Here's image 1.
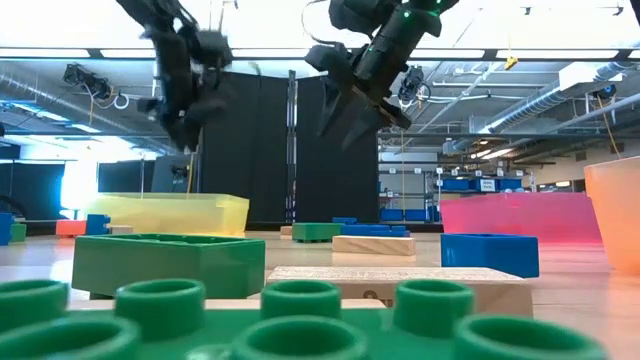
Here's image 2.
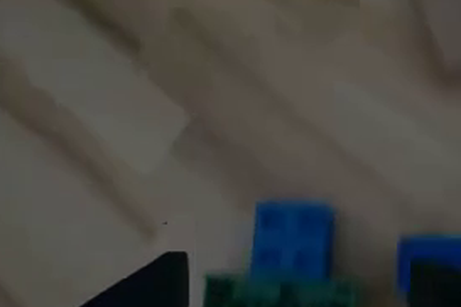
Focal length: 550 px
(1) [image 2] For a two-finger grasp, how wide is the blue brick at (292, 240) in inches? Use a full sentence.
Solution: The width across the blue brick at (292, 240) works out to 1.3 inches.
